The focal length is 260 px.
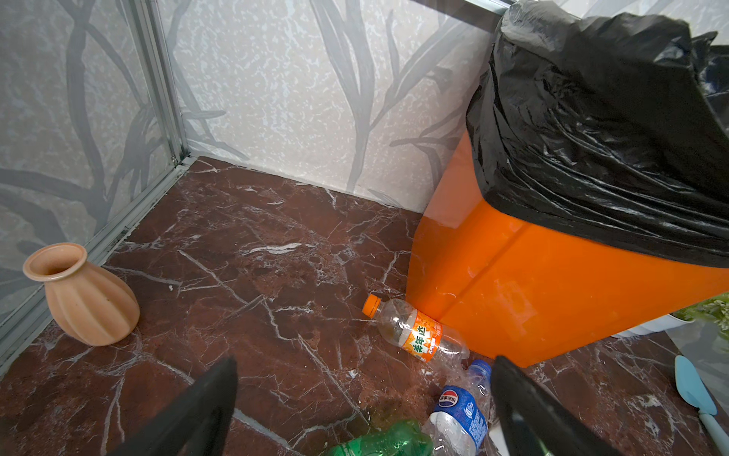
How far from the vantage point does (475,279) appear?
31.4 centimetres

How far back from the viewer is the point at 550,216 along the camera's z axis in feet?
0.75

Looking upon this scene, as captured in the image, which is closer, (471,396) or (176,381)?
(176,381)

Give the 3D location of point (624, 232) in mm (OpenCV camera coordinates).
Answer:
(215, 4, 209)

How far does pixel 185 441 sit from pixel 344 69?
1.666 feet

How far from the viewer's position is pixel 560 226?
0.23m

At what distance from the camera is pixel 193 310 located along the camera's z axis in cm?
35.1

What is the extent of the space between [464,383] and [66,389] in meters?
0.46

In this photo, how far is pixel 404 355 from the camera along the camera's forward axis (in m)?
0.39

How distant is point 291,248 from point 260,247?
52 mm

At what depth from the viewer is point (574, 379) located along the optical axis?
0.44 m

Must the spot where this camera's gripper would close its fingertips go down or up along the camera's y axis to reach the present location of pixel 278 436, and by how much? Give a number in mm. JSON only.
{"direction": "down", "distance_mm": 171}

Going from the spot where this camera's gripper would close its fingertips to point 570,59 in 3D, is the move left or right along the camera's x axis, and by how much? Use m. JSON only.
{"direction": "right", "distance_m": 0.134}

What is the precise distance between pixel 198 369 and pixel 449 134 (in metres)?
0.56

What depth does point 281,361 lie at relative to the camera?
0.34 m

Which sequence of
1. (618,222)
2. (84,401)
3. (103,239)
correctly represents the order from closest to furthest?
(618,222) < (84,401) < (103,239)

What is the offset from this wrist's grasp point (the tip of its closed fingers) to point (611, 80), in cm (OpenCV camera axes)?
(14.8, -13.2, 5.7)

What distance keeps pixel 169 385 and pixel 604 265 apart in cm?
48.0

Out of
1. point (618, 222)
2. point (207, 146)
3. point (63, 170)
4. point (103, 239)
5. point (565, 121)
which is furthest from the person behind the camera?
point (207, 146)

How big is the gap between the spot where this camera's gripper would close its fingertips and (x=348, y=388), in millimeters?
288

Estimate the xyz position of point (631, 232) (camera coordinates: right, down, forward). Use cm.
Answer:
(21.8, 0.4, 20.7)

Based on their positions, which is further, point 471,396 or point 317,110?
point 317,110

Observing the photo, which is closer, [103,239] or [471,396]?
[471,396]

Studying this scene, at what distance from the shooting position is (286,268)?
431 mm

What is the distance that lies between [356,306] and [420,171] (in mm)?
329

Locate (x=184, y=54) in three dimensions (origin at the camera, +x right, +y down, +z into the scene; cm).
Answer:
(-32.1, -29.0, 45.7)

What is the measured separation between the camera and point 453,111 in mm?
501
